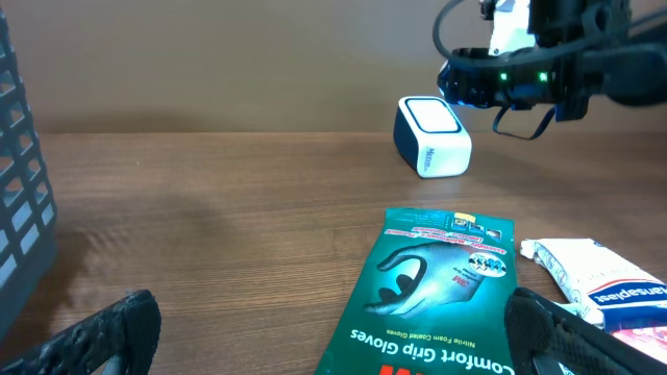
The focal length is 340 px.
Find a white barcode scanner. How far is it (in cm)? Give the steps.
Location: (431, 139)
Opposite edges: (394, 136), (469, 136)
Apparent size = 469 - 394 = 75 px
Actual size ~ 11.3 cm
Depth = focal length * actual size / apparent size = 340 * 11.3 / 75 = 51.2 cm
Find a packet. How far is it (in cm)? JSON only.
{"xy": [422, 323], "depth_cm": 25.8}
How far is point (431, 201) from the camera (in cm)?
45.0
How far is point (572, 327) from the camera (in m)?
0.071
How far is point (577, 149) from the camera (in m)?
0.644
